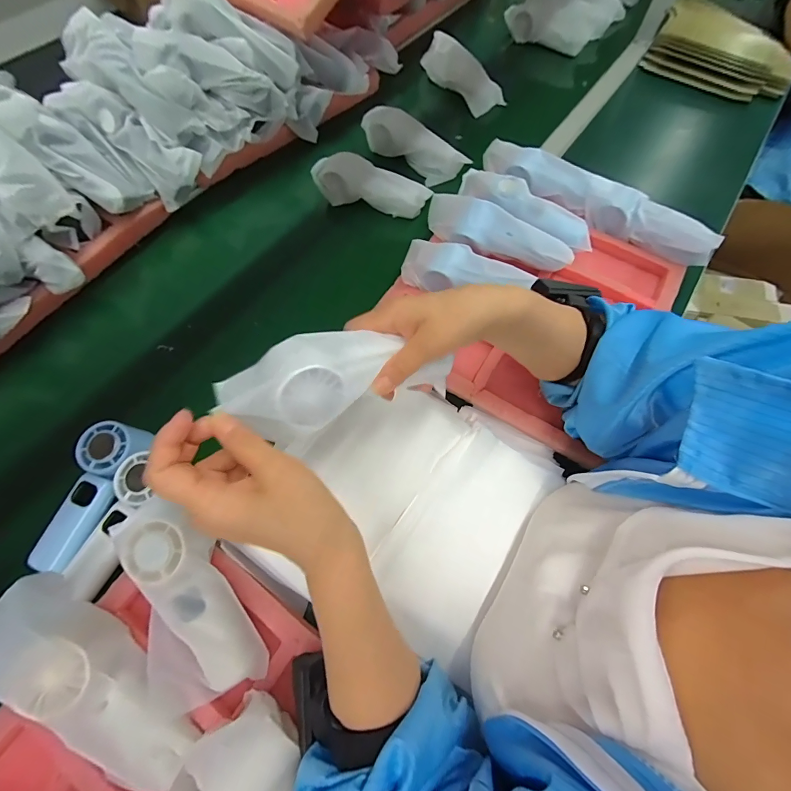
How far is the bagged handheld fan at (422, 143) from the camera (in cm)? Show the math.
Endpoints: (364, 115), (456, 176)
Actual span ≈ 19.1 cm
Apparent span = √((456 - 364)² + (176 - 115)²) = 110 px
Focal length ≈ 370 px
Distance = focal length · actual span / apparent span = 370 · 19.1 / 110 = 64.2 cm
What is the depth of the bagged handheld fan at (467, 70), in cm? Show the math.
Endpoints: (431, 41), (505, 105)
Actual span ≈ 19.1 cm
Apparent span = √((505 - 431)² + (105 - 41)²) = 98 px
Distance = focal length · actual span / apparent span = 370 · 19.1 / 98 = 72.1 cm
